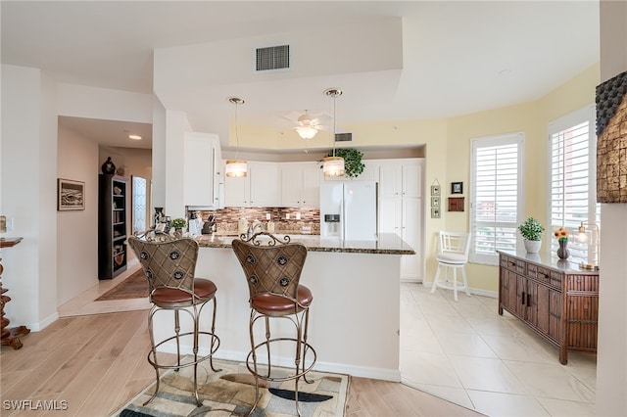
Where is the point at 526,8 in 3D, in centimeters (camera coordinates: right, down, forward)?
(165, -155, 201)

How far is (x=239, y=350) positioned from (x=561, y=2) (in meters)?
3.89

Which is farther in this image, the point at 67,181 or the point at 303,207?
the point at 303,207

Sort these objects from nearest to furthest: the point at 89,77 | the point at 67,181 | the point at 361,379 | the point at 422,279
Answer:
the point at 361,379 → the point at 89,77 → the point at 67,181 → the point at 422,279

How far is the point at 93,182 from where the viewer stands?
14.6 ft

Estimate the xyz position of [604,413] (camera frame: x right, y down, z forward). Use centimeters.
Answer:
(145, 102, 129)

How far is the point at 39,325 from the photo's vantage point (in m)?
2.93

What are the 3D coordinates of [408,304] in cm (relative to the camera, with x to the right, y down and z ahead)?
(138, 141, 379)

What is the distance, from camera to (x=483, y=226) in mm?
4219

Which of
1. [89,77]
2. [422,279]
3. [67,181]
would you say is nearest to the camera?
[89,77]

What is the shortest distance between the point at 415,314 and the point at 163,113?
13.5ft

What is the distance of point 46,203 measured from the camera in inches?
120

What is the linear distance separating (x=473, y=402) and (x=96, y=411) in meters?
2.67

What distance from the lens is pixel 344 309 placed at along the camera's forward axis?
2227 mm

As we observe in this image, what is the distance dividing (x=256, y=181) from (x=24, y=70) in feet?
10.7

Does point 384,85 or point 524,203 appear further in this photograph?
point 524,203

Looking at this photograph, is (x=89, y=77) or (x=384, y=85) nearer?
(x=384, y=85)

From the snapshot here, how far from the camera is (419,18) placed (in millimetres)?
2084

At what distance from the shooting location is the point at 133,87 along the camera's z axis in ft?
10.8

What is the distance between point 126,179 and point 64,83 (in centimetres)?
243

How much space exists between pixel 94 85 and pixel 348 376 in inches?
174

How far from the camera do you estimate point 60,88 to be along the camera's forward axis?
324cm

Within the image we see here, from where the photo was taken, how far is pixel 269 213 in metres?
5.52
